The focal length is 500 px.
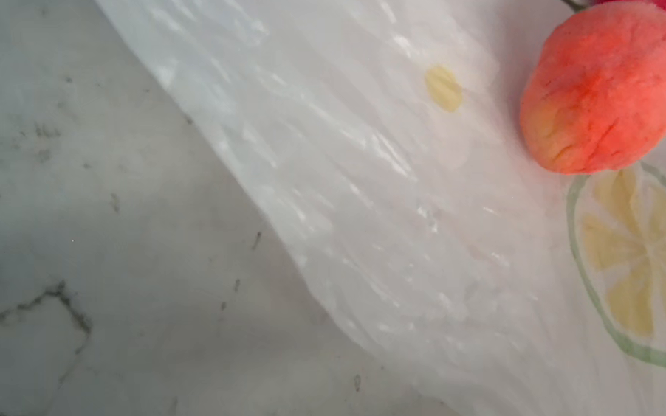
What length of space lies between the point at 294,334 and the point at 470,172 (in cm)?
5.8

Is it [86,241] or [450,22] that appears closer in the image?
[86,241]

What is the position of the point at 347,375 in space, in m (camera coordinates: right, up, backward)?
(0.004, -0.037, -0.116)

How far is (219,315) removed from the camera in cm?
10.9

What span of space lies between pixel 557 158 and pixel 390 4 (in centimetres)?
5.5

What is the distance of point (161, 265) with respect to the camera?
0.348 ft

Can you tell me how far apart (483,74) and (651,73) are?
1.61 inches

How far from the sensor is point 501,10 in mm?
132

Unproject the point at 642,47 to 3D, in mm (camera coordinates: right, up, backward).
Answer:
(73, 36, -109)

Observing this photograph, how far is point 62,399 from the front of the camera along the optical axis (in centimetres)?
9.8

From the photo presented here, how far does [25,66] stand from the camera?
0.10 m

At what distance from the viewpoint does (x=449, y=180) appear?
0.12 m

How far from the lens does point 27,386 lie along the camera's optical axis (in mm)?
97

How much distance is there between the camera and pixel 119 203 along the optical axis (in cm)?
10.5

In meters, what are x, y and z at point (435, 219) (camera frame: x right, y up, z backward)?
(0.026, -0.003, -0.122)

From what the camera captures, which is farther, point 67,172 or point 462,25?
point 462,25

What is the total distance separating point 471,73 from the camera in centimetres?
12.8

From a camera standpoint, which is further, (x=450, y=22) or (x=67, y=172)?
(x=450, y=22)

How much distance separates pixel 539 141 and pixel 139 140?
0.09m

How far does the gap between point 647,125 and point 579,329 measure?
0.06 metres

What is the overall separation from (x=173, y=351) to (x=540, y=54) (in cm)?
10.8
